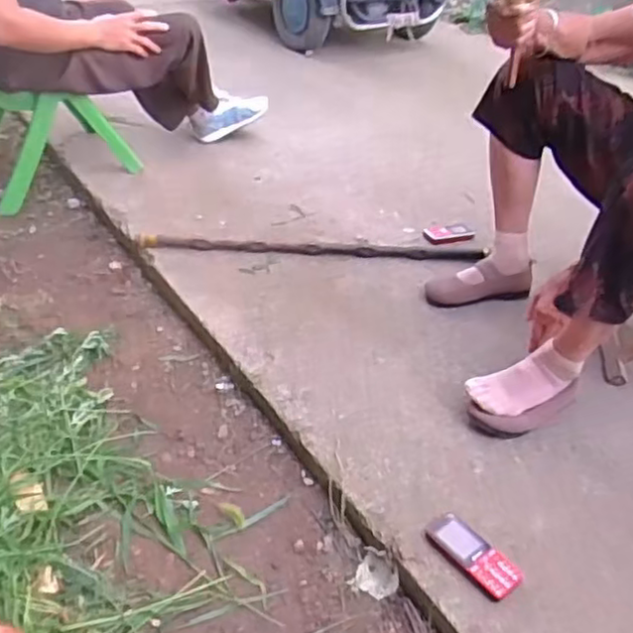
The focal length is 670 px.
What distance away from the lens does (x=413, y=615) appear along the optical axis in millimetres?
865

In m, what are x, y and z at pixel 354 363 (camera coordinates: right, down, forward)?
(0.068, 0.084, 1.202)

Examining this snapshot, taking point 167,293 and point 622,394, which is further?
point 167,293

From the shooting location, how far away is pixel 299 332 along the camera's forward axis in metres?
1.262

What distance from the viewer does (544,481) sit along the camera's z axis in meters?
1.014

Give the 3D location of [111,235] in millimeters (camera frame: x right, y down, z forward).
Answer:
(-496, -196, 1630)

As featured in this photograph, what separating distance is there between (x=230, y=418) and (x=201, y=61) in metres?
1.071

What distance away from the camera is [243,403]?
3.831 ft

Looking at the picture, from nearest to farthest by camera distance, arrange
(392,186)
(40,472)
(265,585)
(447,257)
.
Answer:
(265,585), (40,472), (447,257), (392,186)

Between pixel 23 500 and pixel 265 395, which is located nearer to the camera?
pixel 23 500

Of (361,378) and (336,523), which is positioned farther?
(361,378)

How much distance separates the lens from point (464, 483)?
3.271 ft

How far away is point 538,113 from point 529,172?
0.421 feet

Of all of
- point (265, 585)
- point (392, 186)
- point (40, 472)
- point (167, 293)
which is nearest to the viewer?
point (265, 585)

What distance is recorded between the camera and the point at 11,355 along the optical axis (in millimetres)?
1199

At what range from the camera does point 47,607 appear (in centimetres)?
81.7

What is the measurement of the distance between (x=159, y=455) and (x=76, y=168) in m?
1.057

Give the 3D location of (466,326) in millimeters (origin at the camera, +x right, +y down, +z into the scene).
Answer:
(301, 21, 1348)

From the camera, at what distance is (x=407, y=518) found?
0.932 m

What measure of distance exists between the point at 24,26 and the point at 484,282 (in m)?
1.085

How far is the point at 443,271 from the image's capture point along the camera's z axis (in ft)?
4.847

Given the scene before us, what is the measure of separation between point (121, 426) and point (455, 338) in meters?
0.638

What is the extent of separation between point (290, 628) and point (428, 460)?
320 mm
